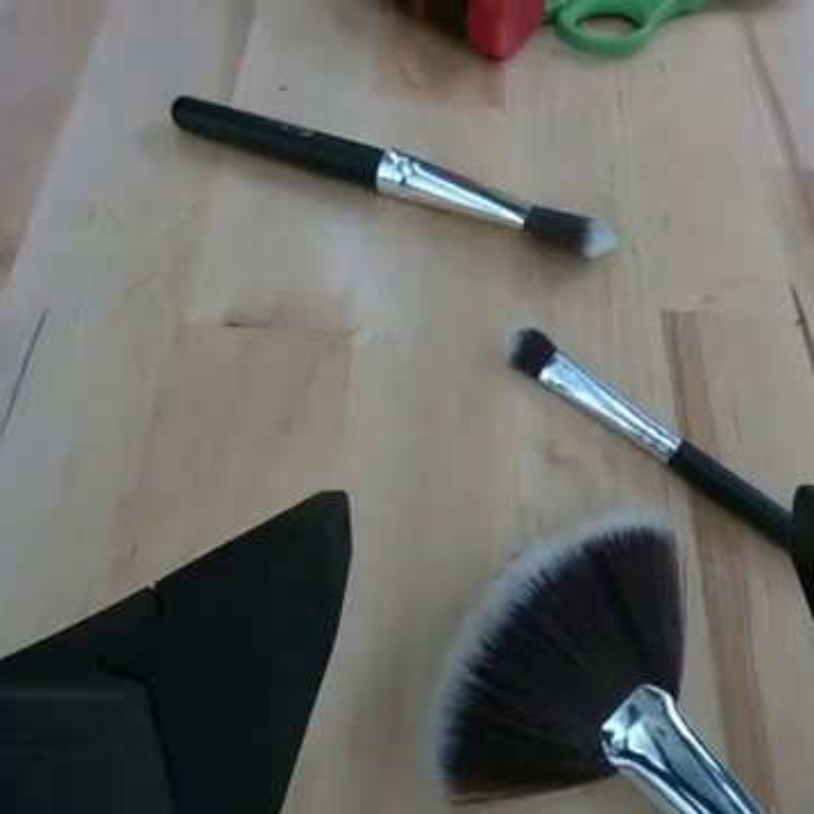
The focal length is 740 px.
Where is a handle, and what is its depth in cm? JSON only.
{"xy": [320, 150], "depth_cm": 21.7}
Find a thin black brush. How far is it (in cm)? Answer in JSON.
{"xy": [531, 352], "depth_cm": 19.9}
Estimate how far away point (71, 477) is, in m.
0.170
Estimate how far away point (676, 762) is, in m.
0.151
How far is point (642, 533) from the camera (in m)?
0.168
